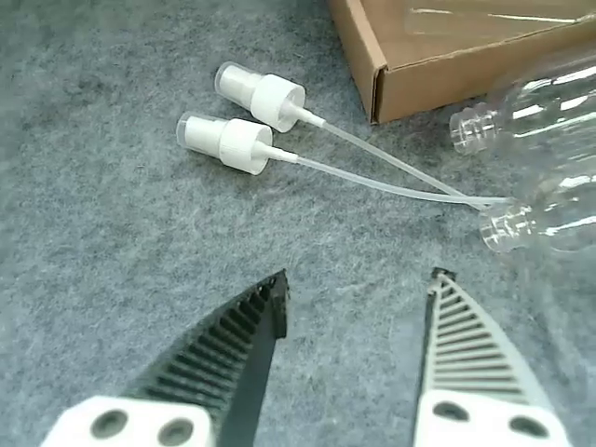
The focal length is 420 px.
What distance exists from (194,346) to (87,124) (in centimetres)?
17.2

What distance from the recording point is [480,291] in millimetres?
173

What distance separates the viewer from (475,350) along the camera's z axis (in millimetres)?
95

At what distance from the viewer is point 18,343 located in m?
0.191

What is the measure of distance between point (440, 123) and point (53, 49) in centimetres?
21.7

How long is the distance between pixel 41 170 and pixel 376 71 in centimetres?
17.4

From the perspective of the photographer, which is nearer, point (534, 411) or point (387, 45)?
point (534, 411)

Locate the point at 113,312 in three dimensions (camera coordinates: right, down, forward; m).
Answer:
(-0.083, 0.040, 0.189)

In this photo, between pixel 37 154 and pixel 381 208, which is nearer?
pixel 381 208

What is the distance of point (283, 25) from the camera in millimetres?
226

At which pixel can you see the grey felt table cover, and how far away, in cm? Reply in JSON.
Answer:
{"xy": [113, 280], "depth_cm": 19.4}

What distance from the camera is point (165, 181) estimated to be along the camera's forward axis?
206mm

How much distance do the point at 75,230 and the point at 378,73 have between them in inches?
6.18

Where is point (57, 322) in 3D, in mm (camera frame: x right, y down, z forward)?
(-109, 45, 191)

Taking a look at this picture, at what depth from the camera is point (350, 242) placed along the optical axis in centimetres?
18.6

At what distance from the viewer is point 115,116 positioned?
22.1cm

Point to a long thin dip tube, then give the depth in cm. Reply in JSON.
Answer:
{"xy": [363, 143], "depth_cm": 19.4}

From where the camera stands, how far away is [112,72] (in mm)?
231

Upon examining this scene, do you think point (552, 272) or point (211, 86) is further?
point (211, 86)
